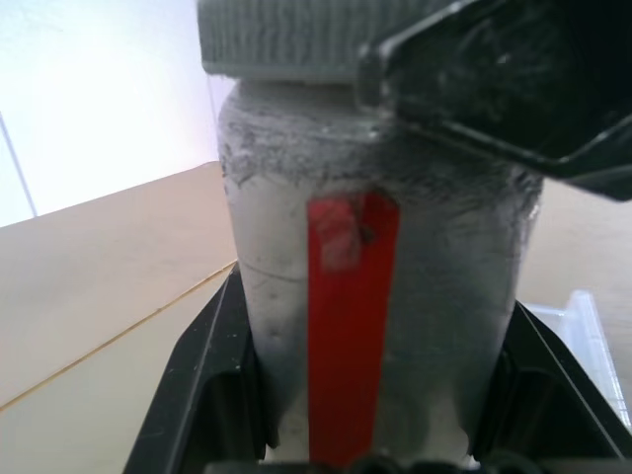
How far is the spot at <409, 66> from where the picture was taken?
It's about 2 inches away.

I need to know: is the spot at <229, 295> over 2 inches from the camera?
yes

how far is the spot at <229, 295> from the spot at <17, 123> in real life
Around 27 inches.

